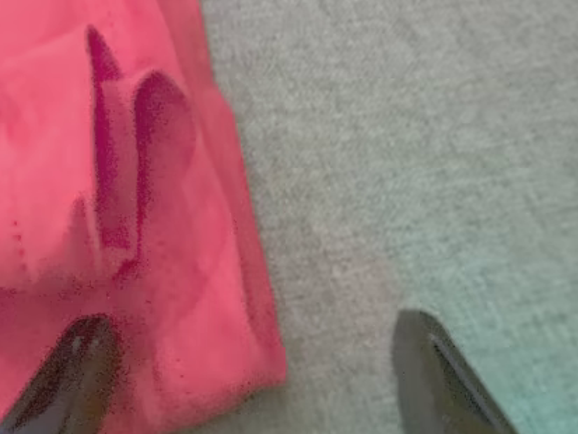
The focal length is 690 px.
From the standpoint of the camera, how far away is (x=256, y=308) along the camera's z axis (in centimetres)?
10.2

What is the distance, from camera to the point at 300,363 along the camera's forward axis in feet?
0.340

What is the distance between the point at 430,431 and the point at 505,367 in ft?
0.082

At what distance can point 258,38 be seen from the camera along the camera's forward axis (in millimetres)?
139

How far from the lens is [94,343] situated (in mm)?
95

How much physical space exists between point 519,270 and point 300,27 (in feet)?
0.210

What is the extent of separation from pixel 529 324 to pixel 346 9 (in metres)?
0.073

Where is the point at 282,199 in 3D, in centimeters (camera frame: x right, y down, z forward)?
(-0.1, -0.3, 11.9)

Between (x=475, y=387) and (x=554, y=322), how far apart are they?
0.087 feet

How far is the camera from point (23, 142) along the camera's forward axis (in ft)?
0.327

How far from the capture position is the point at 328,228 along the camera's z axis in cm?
11.7

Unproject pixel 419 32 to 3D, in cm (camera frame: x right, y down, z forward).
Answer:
(2.5, -3.6, 14.2)

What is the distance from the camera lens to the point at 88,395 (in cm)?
8.8

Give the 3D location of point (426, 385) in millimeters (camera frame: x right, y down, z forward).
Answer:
(18, 22, 91)

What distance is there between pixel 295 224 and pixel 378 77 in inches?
1.45

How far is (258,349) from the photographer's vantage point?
96 millimetres

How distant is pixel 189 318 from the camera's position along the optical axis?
99 mm

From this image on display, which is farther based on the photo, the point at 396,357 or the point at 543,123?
the point at 543,123

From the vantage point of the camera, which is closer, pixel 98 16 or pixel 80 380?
pixel 80 380

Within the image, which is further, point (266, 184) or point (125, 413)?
point (266, 184)

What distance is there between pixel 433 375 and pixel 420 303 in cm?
2.0
